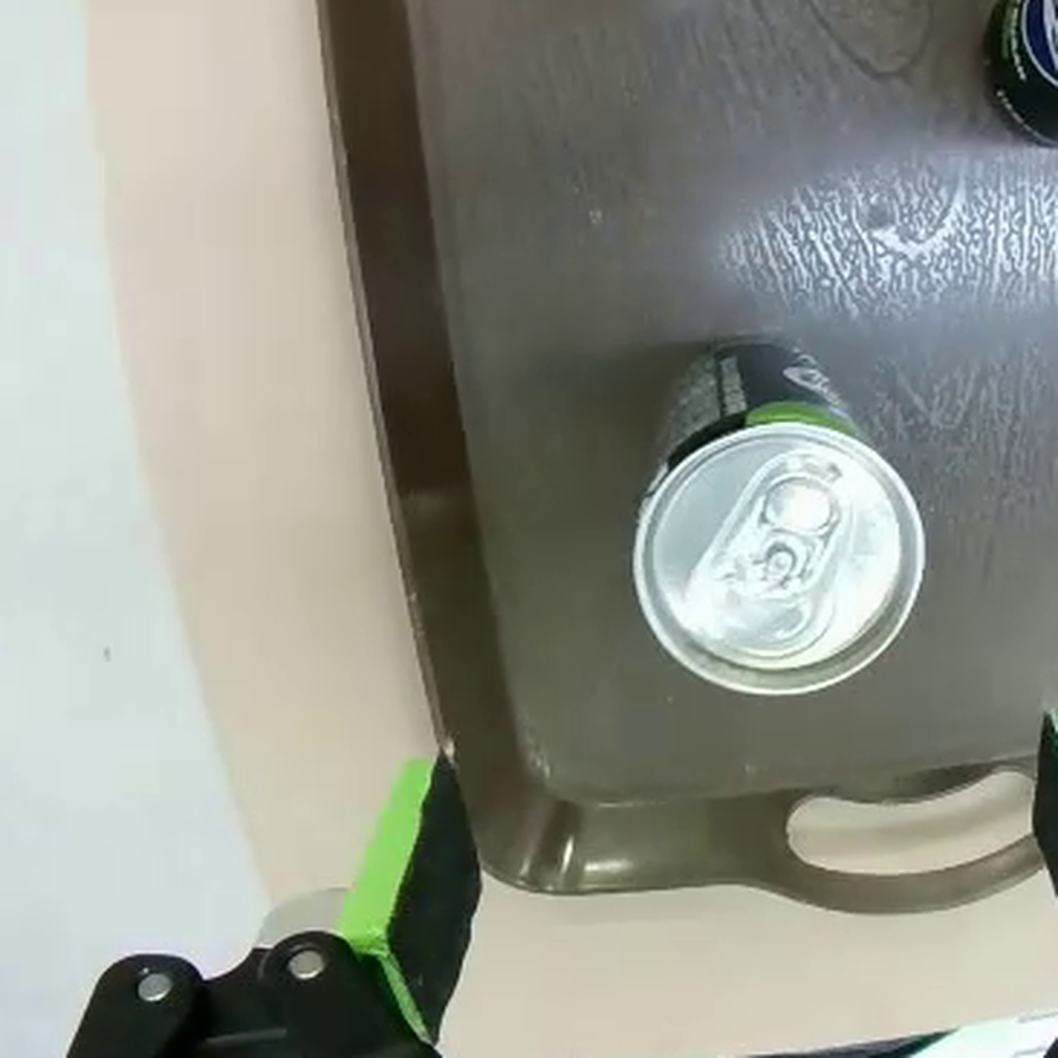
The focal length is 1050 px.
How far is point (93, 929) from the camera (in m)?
0.362
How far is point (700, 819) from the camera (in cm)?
32.5
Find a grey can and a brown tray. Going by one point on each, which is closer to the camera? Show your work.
Grey can: pixel (779, 539), depth ~ 18.3 cm
Brown tray: pixel (735, 134), depth ~ 28.4 cm
Compare the depths: 18.3 < 28.4
Closer: grey can
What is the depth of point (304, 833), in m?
0.340
